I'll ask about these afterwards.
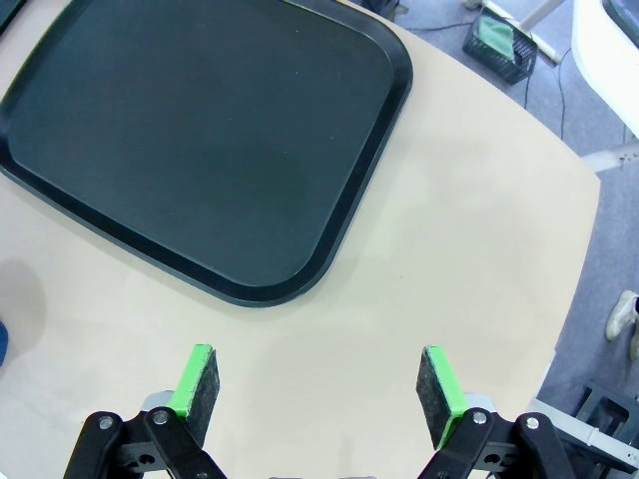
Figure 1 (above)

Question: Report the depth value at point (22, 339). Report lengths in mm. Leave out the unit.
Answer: 235

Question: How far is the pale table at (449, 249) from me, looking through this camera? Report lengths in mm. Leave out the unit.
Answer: 289

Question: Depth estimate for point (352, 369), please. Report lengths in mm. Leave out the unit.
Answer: 275

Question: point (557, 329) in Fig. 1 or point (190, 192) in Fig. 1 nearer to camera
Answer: point (190, 192) in Fig. 1

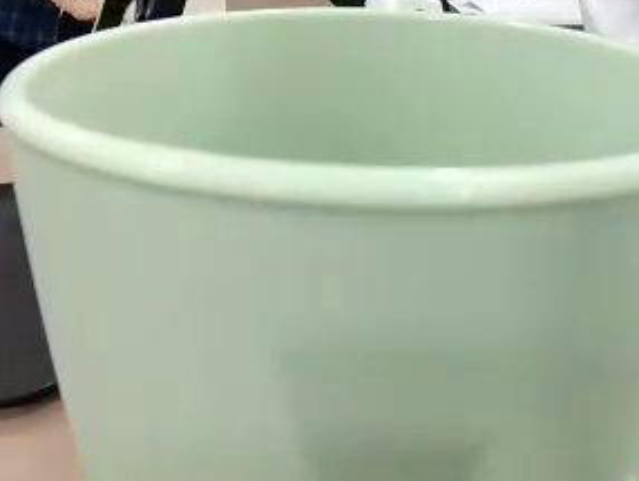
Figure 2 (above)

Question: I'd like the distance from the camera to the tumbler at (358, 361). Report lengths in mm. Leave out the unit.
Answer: 62

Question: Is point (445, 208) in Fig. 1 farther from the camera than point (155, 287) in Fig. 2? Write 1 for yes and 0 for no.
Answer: 1

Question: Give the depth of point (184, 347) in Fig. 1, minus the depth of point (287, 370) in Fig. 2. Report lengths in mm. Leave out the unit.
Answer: 194

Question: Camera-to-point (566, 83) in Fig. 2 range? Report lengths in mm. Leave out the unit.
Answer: 113

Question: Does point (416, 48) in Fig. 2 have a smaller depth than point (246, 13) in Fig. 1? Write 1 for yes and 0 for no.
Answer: 1

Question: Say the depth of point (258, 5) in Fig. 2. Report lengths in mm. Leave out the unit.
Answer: 2099

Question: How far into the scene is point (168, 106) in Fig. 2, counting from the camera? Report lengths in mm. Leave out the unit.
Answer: 116

